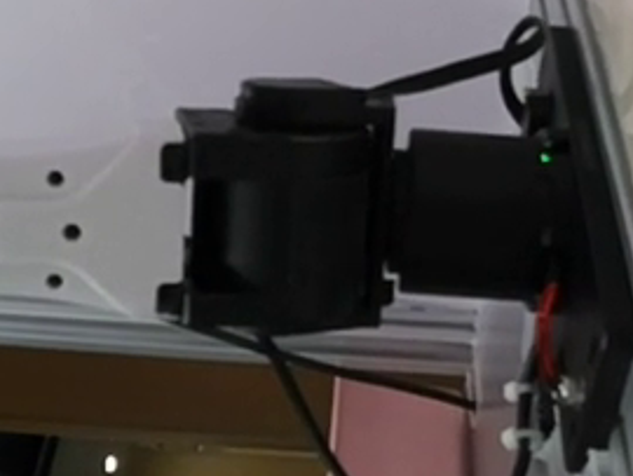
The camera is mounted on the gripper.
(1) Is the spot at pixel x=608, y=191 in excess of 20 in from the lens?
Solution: No.
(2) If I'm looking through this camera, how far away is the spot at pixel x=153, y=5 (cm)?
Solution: 65.8 cm.
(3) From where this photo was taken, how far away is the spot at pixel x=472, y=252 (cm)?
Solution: 42.2 cm.
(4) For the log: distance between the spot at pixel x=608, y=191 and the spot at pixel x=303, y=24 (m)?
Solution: 0.301 m.
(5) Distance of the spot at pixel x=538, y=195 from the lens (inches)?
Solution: 16.5 in.
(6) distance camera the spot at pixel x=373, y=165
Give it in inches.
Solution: 16.5 in.
